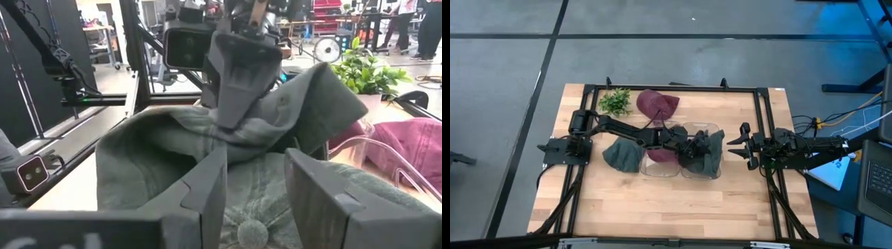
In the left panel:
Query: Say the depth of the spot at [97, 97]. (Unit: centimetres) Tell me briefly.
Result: The distance between the lens and the spot at [97, 97] is 89.6 cm.
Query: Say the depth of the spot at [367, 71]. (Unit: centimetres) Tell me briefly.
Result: The distance between the lens and the spot at [367, 71] is 52.8 cm.
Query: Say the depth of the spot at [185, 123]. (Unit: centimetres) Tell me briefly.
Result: The distance between the lens and the spot at [185, 123] is 17.9 cm.
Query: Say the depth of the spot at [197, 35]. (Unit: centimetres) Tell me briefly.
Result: The distance between the lens and the spot at [197, 35] is 23.8 cm.
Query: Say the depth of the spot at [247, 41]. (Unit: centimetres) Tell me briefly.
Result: The distance between the lens and the spot at [247, 41] is 19.6 cm.
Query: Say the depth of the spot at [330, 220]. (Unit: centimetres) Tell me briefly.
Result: The distance between the lens and the spot at [330, 220] is 6.6 cm.
